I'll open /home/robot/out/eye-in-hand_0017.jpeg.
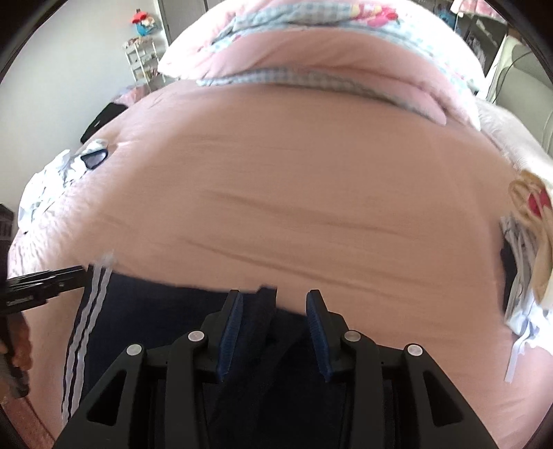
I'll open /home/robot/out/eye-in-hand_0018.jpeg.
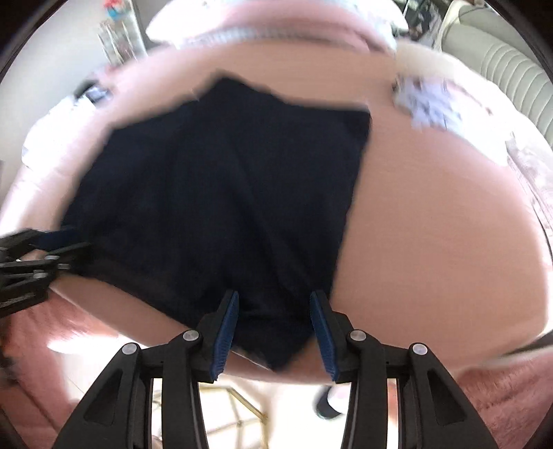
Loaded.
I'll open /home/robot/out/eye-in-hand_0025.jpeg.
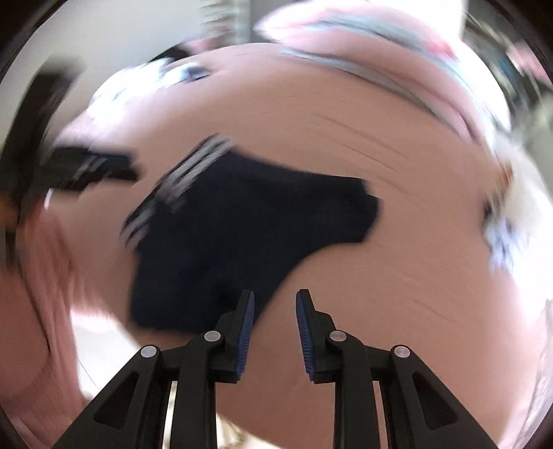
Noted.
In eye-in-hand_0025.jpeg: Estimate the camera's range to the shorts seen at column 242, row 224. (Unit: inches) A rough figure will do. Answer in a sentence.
The depth is 8 inches.
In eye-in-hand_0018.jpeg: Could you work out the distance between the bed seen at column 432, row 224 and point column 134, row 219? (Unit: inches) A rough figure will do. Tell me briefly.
roughly 9 inches
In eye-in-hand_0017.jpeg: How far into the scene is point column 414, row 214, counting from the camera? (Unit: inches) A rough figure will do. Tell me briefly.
About 7 inches from the camera.
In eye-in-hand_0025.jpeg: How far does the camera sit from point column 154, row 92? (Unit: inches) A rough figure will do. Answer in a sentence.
Its depth is about 18 inches.
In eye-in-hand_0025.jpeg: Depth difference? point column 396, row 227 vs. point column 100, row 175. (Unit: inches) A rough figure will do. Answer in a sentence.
My estimate is 4 inches.
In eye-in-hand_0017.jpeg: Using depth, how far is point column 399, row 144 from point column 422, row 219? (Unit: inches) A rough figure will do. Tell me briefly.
Just about 6 inches.
